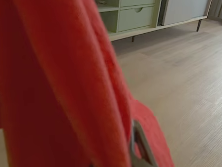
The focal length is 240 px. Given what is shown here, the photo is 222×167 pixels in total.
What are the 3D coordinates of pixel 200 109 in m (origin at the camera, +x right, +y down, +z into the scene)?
(0.446, 0.132, 1.197)

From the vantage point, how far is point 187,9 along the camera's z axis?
2183 mm

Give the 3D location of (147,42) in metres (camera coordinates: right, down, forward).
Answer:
(0.313, -0.350, 2.090)

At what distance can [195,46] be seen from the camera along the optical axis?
212.5cm

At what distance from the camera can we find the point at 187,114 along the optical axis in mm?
1152

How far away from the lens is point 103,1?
1528mm

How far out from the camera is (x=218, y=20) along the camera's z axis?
10.627ft

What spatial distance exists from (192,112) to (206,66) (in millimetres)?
683

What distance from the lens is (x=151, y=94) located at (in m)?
1.302

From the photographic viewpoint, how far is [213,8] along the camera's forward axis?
10.422ft

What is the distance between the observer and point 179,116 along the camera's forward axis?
44.49 inches
